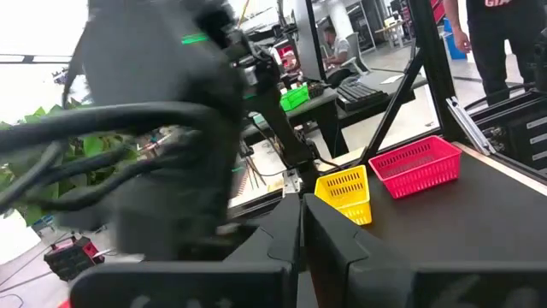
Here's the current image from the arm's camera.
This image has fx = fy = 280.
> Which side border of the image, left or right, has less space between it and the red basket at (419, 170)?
right
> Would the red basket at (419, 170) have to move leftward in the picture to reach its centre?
yes
